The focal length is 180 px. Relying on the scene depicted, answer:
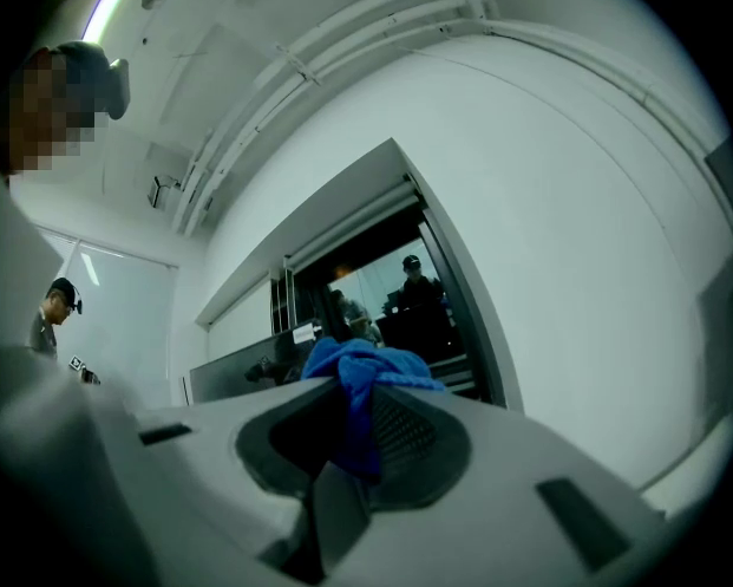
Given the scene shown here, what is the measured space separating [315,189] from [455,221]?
20.23 inches

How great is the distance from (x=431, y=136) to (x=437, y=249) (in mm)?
363

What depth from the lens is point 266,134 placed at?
1.153m

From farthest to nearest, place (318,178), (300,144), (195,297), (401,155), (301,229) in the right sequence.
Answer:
(195,297)
(300,144)
(301,229)
(318,178)
(401,155)

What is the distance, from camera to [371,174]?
567 mm

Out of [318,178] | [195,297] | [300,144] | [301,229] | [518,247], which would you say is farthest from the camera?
[195,297]

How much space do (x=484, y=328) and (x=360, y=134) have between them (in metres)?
0.798

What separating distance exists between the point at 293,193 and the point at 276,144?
1078mm

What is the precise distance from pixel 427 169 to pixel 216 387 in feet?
2.036

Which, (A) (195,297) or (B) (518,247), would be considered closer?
(B) (518,247)

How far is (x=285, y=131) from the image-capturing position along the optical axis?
1.168 meters

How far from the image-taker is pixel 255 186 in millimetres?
1095

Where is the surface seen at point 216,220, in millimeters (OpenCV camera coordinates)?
(-1897, -924, 1746)

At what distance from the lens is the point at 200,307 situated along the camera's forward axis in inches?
49.71

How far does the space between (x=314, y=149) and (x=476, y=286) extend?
91.7 centimetres

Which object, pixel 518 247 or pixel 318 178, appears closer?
pixel 518 247

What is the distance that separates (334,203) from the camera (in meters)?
0.654

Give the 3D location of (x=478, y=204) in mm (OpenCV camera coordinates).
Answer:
(224, -174, 299)

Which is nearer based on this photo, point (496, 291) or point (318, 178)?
point (496, 291)

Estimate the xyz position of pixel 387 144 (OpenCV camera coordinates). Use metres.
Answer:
(0.072, -0.480, 0.473)

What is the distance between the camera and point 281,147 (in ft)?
3.446

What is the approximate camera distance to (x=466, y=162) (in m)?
0.323

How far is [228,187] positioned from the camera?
1.530 m
